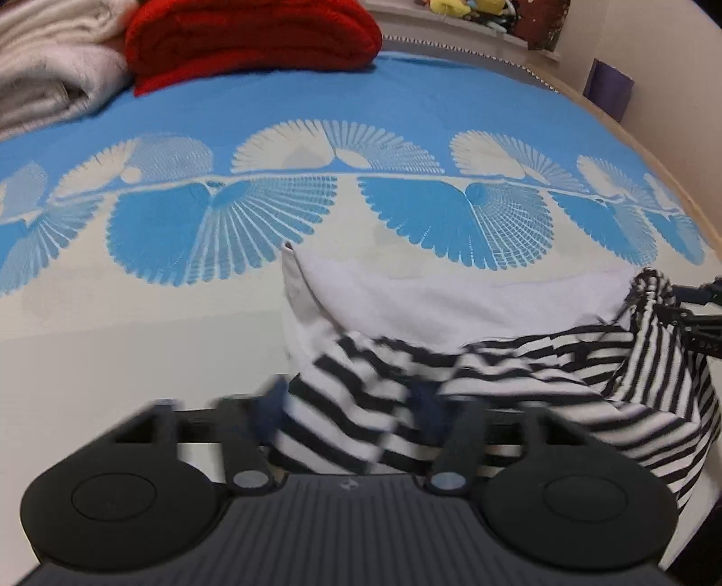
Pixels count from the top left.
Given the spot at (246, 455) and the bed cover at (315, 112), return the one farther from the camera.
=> bed cover at (315, 112)
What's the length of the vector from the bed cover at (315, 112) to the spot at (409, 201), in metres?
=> 0.264
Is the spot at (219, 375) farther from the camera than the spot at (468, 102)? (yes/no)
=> no
